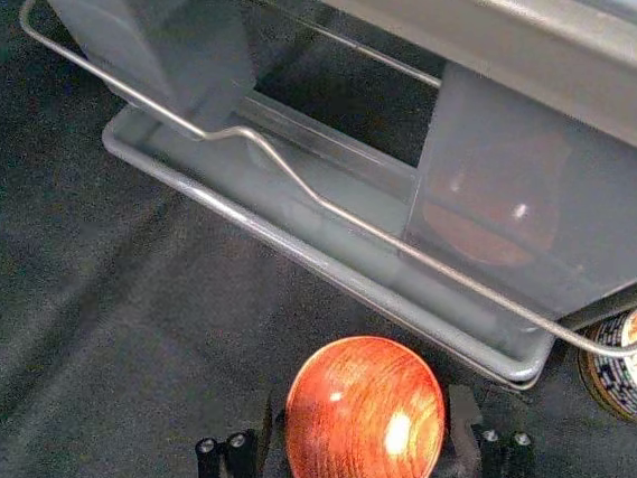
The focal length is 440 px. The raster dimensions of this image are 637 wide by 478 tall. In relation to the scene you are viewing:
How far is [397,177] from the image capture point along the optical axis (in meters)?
0.22

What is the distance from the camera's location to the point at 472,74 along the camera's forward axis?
7.8cm

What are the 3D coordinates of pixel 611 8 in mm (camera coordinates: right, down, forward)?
(37, -29, 54)

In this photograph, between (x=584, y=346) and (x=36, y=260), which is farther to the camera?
(x=36, y=260)

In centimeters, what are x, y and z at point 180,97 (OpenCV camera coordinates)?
(-5.2, -5.3, 16.7)

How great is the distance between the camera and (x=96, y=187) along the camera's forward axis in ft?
0.77

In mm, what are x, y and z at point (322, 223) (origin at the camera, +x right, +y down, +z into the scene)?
(2, -7, 208)

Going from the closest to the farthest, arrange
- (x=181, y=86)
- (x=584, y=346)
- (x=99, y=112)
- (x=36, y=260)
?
1. (x=584, y=346)
2. (x=181, y=86)
3. (x=36, y=260)
4. (x=99, y=112)

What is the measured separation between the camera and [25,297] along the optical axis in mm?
214

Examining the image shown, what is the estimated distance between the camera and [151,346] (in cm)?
20.3

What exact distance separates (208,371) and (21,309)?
0.10m

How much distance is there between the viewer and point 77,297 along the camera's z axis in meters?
0.21

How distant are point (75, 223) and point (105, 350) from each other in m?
0.07

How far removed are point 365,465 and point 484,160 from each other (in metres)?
0.13

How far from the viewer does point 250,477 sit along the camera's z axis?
125mm

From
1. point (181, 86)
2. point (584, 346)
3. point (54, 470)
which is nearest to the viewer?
point (584, 346)

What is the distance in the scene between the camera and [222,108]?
191 millimetres

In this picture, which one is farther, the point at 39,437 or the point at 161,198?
the point at 161,198

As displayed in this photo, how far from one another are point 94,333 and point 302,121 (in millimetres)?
143

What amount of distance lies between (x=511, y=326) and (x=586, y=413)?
0.170ft

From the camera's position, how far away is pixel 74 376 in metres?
0.20

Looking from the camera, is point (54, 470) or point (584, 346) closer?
point (584, 346)

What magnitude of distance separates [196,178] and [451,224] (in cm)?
14.3
